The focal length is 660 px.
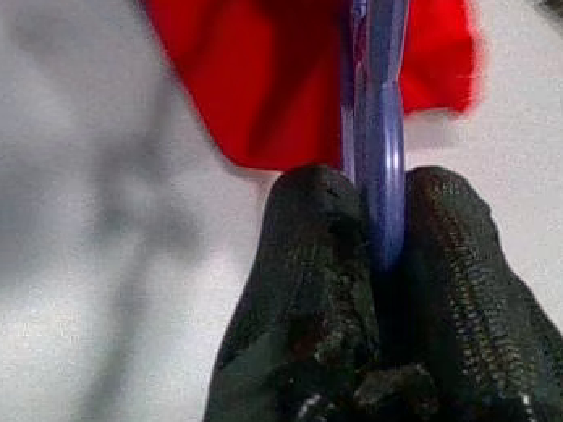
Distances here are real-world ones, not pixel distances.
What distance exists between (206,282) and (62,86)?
0.083 m

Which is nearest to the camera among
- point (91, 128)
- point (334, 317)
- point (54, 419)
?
point (334, 317)

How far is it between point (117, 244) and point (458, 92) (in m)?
0.215

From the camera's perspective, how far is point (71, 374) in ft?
0.577

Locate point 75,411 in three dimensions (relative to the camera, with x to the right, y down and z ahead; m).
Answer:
(-0.052, 0.050, 0.173)

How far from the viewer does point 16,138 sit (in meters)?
0.204

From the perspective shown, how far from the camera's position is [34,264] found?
18.6cm

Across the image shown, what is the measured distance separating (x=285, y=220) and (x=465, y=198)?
0.074ft

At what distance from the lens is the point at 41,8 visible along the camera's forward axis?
23.7 cm

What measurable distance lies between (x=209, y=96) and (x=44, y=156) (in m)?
0.065

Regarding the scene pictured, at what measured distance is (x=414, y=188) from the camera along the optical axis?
0.272 ft

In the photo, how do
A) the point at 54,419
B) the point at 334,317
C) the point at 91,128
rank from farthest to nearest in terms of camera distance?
1. the point at 91,128
2. the point at 54,419
3. the point at 334,317

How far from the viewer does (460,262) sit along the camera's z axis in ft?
0.228

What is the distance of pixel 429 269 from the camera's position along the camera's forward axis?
0.071 m

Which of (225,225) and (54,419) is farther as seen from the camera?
(225,225)

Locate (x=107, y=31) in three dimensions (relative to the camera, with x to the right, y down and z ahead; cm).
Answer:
(-6.6, -6.9, 24.8)

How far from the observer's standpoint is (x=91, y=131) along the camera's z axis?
8.68 inches

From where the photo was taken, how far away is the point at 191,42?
0.241 metres

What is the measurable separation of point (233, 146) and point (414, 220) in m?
0.171

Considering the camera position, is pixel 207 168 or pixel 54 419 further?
pixel 207 168

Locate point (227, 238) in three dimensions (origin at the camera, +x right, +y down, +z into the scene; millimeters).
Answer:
(-18, 9, 226)

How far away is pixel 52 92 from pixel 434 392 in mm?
192
